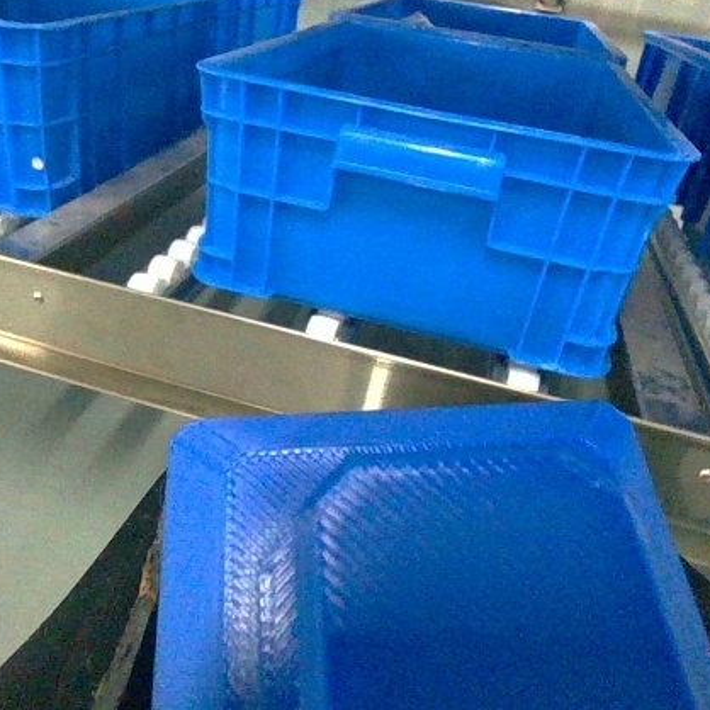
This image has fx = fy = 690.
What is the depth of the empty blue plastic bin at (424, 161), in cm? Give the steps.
Real size ≈ 29.7 cm
Endpoints: (203, 106), (656, 220)
Size in pixels = √((656 - 203)² + (220 - 106)²) = 467 px
Distance = focal length · real size / size in pixels = 690 · 29.7 / 467 = 43.9 cm
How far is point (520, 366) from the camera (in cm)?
48.7
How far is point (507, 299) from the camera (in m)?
0.468
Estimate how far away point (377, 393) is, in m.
0.458
